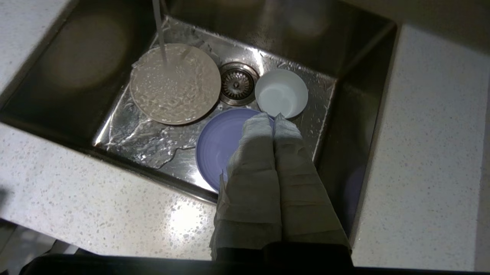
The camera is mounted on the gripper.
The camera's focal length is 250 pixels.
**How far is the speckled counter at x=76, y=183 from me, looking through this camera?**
295 mm

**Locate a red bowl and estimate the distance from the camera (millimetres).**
no red bowl visible

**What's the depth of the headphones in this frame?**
not in this picture

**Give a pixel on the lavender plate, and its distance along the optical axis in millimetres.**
x=220, y=139, 530 mm

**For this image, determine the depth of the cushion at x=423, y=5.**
no cushion in this image

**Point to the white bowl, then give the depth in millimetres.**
x=281, y=93, 592 mm

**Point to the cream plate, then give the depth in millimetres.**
x=175, y=83, 554 mm

